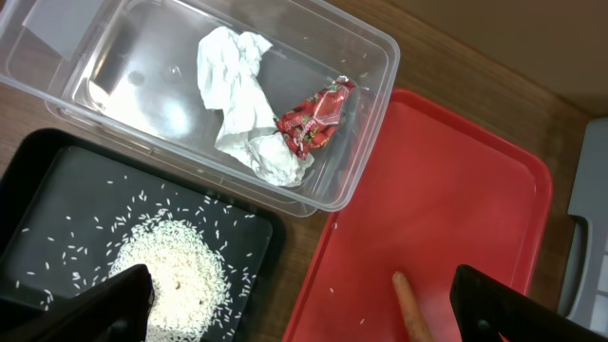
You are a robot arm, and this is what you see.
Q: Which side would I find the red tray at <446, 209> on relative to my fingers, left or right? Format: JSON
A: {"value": "right"}
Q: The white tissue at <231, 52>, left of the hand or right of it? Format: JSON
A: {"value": "left"}
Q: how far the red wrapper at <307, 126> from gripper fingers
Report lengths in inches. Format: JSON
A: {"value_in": 10.7}
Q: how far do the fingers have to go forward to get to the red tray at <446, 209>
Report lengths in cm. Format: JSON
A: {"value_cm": 28.0}
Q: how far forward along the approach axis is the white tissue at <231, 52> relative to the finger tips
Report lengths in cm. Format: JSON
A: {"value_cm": 28.6}
